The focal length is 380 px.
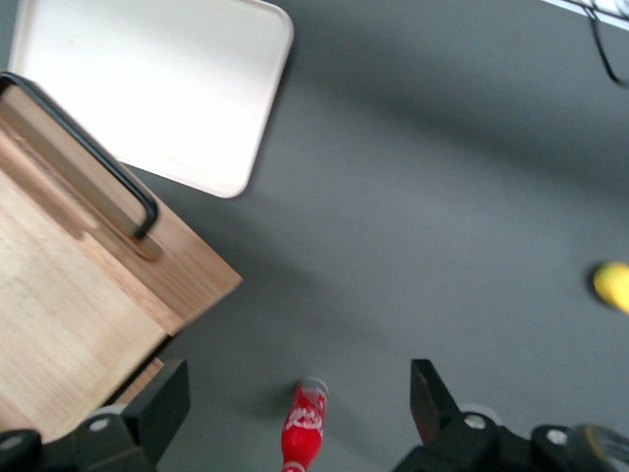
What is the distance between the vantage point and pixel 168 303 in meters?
0.266

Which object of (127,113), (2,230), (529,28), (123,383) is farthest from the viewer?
(127,113)

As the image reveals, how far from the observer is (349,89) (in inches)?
20.51

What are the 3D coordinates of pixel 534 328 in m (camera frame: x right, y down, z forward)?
(0.311, 0.134, 0.543)

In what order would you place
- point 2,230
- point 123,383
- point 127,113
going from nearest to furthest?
1. point 123,383
2. point 2,230
3. point 127,113

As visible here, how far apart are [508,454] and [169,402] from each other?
0.328 feet

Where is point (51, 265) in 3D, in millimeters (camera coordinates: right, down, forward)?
(-265, 28, 371)

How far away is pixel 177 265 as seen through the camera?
1.047 feet

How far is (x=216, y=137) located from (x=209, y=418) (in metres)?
0.443

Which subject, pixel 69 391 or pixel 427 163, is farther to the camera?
pixel 427 163

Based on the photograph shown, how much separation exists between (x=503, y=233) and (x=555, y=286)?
0.107 meters

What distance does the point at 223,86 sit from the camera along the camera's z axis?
533mm

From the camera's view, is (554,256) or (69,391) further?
(554,256)

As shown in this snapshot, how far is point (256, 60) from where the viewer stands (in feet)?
1.722

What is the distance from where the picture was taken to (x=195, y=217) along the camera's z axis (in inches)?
22.18

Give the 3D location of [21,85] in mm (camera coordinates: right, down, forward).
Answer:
(-224, -114, 282)

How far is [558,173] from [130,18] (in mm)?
634

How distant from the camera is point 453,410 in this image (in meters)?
0.104

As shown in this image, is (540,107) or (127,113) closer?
(540,107)

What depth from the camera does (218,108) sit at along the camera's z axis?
538 millimetres

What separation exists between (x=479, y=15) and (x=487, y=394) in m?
0.535

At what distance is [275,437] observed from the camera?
0.602 meters

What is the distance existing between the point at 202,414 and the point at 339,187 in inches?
16.69
